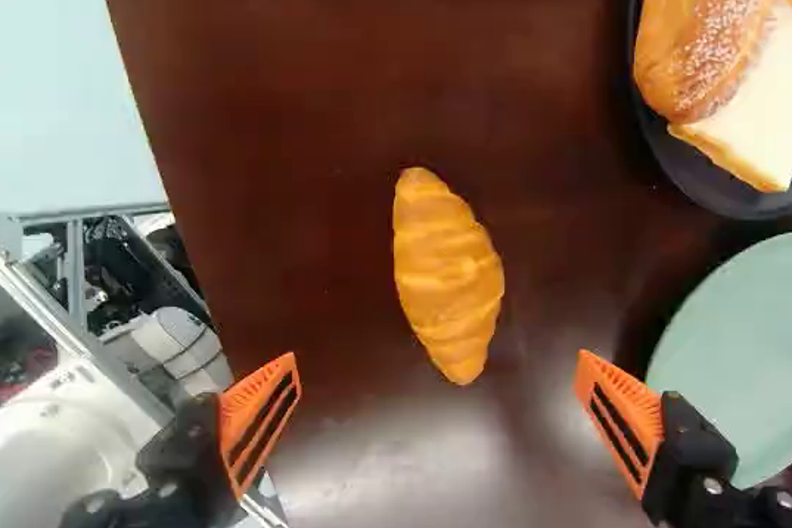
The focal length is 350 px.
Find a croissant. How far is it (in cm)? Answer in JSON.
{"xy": [447, 264], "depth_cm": 20.3}
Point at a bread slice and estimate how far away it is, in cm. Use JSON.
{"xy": [755, 136], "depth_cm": 24.4}
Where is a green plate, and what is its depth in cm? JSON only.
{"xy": [766, 345], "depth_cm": 32.6}
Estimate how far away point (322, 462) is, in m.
0.268
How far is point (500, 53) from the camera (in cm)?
22.1
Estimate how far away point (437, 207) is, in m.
0.204
